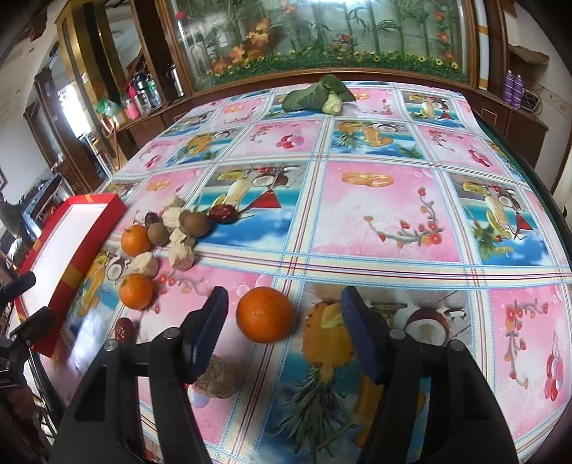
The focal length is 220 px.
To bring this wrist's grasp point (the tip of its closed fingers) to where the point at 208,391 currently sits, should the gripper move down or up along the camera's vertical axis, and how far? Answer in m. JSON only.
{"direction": "down", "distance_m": 0.048}

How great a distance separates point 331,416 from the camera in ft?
0.283

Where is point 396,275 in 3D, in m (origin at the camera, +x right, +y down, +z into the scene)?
(0.078, 0.028, 0.136)

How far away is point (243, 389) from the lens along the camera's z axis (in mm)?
105

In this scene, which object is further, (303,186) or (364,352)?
(303,186)

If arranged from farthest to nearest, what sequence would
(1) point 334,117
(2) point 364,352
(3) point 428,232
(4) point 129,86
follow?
1. (4) point 129,86
2. (1) point 334,117
3. (3) point 428,232
4. (2) point 364,352

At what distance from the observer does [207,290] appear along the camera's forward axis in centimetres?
15.7

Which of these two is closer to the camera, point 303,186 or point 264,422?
point 264,422

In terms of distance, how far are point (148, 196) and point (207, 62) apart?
1.352 metres

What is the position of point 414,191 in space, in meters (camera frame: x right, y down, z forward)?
(0.128, -0.043, 0.186)

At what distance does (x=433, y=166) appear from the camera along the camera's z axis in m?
0.206

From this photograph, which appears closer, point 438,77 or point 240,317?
point 240,317

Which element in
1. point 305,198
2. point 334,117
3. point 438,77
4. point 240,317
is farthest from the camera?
point 438,77

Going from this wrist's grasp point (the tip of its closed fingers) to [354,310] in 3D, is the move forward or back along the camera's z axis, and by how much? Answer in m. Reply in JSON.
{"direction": "back", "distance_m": 0.038}

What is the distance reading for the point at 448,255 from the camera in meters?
0.135

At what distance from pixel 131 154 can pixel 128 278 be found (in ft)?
7.278

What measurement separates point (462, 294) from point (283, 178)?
0.200m

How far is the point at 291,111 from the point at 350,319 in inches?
16.35

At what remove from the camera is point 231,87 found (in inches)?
42.63

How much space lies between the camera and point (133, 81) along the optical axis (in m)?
1.175

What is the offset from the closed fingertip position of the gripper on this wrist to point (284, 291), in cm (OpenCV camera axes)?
(0.0, 0.1, 1.7)

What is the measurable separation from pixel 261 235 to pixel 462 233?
177mm

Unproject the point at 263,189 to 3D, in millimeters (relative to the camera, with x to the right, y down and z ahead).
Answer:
(-21, -48, 225)

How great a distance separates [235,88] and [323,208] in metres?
1.284

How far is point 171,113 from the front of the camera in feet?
3.920

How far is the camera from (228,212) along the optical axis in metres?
0.193

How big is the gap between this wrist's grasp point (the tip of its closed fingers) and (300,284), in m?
0.021
